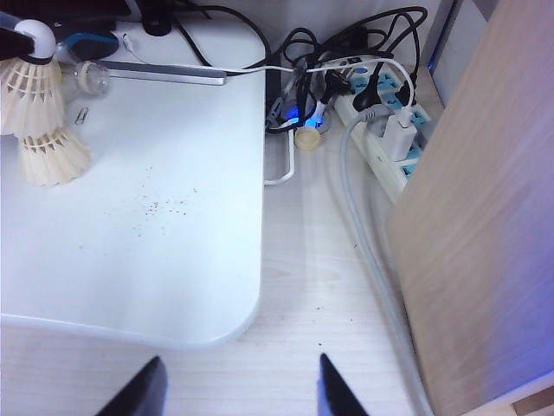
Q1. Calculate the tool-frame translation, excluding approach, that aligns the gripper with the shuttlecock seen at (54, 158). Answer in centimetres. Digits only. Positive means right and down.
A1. [-19.3, 6.2]

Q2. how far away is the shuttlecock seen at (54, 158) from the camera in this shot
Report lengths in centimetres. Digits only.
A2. 34.3

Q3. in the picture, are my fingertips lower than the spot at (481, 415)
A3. no

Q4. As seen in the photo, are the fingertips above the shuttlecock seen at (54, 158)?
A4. no

